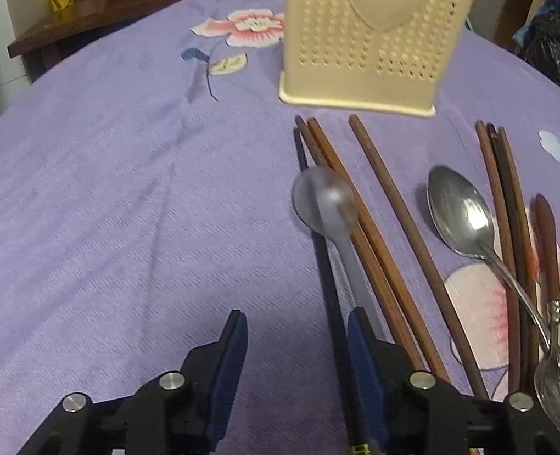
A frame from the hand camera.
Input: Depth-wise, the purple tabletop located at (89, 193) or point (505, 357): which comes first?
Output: point (505, 357)
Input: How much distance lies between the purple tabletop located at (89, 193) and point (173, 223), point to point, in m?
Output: around 0.068 m
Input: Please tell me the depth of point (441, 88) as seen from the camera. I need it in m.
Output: around 0.290 m
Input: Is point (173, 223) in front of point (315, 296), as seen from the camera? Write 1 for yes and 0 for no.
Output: 0
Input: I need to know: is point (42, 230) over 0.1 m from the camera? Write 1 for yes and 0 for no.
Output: 1
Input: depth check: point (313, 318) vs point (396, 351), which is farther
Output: point (313, 318)
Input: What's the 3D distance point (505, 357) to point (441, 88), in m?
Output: around 0.266 m
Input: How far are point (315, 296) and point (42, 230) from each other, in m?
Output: around 0.168 m
